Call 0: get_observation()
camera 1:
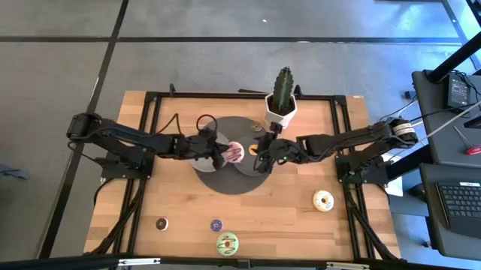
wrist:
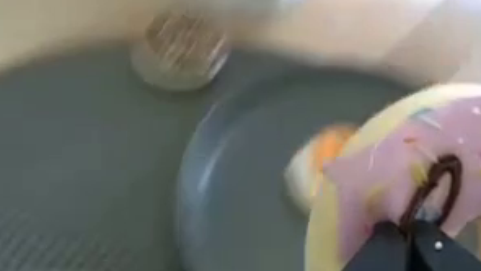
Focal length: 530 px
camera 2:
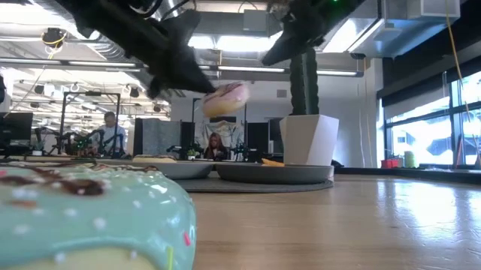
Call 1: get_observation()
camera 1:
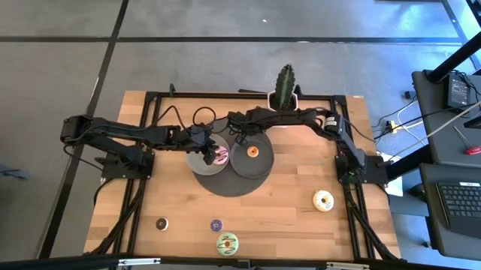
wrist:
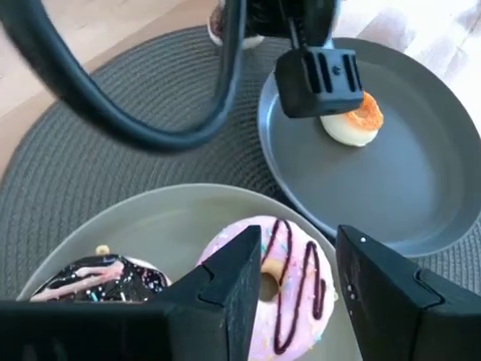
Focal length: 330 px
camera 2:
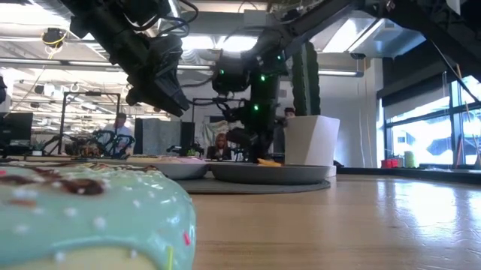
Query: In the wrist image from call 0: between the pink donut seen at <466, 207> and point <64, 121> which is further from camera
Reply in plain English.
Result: Of the pink donut seen at <466, 207> and point <64, 121>, the one sitting further away is point <64, 121>.
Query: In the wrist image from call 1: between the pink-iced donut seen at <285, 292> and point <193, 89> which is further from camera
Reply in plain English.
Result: Of the pink-iced donut seen at <285, 292> and point <193, 89>, the one with the larger depth is point <193, 89>.
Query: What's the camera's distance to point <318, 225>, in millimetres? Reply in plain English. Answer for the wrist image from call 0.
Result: Point <318, 225> lies at roughly 114 mm from the camera.
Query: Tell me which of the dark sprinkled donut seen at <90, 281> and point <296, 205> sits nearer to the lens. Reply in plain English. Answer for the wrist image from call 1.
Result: Looking at the dark sprinkled donut seen at <90, 281> and point <296, 205>, the camera sits closer to the dark sprinkled donut seen at <90, 281>.
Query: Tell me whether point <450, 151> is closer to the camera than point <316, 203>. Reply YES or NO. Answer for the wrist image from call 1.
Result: NO
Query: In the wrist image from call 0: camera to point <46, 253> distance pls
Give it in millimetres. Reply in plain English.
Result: Point <46, 253> lies at roughly 242 mm from the camera.
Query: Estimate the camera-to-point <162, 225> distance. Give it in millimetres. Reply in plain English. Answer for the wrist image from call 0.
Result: The z-distance from the camera to point <162, 225> is 258 mm.
